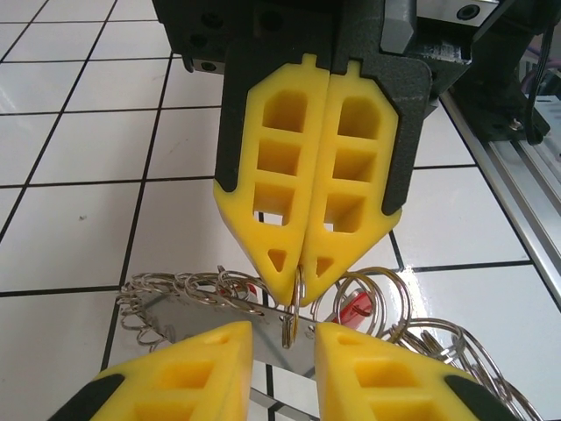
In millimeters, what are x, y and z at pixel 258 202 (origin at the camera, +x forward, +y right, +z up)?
(96, -6, 3)

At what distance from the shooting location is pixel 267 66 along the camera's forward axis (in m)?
0.085

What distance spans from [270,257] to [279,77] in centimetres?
4.6

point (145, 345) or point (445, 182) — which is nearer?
point (145, 345)

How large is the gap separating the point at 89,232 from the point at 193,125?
14.2 centimetres

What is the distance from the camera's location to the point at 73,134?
1.098 feet

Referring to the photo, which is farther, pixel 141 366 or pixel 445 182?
pixel 445 182

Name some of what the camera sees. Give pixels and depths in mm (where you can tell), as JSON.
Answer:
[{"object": "white tiled table", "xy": [79, 219], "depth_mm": 274}, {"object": "keyring", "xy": [197, 289]}]

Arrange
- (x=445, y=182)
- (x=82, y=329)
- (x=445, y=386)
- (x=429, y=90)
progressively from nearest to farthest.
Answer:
(x=445, y=386)
(x=429, y=90)
(x=82, y=329)
(x=445, y=182)

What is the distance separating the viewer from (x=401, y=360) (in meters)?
0.071

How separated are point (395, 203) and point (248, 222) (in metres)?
0.039

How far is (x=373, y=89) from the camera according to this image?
88mm

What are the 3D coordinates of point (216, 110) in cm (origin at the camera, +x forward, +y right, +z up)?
(35.8, -6.5, 10.5)

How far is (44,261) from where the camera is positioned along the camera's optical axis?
25.2 cm

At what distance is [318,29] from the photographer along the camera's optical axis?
0.086 metres

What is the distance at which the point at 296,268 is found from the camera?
0.307ft

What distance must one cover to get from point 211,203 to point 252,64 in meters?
0.209

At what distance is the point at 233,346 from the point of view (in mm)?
77
